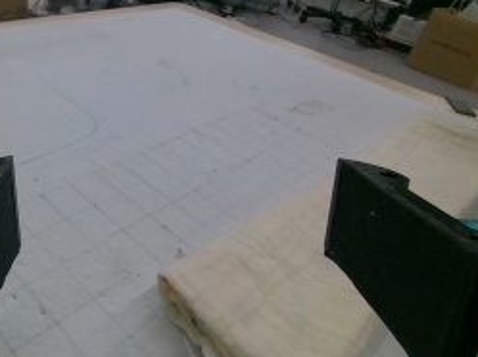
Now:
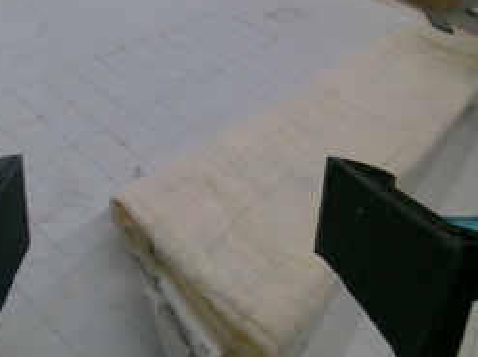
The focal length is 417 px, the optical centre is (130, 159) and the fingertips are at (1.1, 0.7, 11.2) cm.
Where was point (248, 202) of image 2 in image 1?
[278, 279]
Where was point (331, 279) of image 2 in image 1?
[356, 349]
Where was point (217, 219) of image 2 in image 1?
[251, 294]
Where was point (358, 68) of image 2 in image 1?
[376, 156]
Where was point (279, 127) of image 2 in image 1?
[303, 212]
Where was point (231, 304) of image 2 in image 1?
out of view
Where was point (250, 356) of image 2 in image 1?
out of view
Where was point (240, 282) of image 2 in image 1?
[273, 349]
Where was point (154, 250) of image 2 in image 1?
[196, 321]
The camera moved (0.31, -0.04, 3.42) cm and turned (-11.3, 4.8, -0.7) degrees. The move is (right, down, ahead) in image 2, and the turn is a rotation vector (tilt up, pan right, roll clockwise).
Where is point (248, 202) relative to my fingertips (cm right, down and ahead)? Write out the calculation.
Same point in image 1: (278, 279)
Lens distortion: small, but the point shifts too little to triangulate reliably
Estimated depth ≈ 16.2 cm
Right of the camera = (x - centre x) * depth / focal length = (248 - 130) * 16.2 / 417 = 4.6 cm
Down from the camera = (y - centre y) * depth / focal length = (202 - 159) * 16.2 / 417 = 1.7 cm
Offset = (right, down, depth) - fingertips = (4.6, 1.7, 16.2) - (1.1, 0.7, 11.2) = (3.5, 1.0, 5.0) cm
Between the fingers? no
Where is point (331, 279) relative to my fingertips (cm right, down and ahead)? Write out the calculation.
Same point in image 1: (356, 349)
Lens distortion: small
Corrected for the turn = (356, 349) rotated by (11.3, -4.8, 0.7) degrees = (298, 254)
Shift in x = 298 - 331 = -33 px
Pixels from centre = 298 - 130 = 168 px
Depth = (focal length * move right - pixels from centre * move ahead) / shift = (417 * 0.31 - 168 * 3.42) / (-33) = (129.27 - 574.56) / (-33) = -445.29 / (-33) = 13.5 cm
Right of the camera = (x - centre x) * depth / focal length = (331 - 130) * 13.5 / 417 = 6.5 cm
Down from the camera = (y - centre y) * depth / focal length = (279 - 159) * 13.5 / 417 = 3.9 cm
Offset = (right, down, depth) - fingertips = (6.5, 3.9, 13.5) - (1.1, 0.7, 11.2) = (5.4, 3.2, 2.3) cm
Between the fingers? no
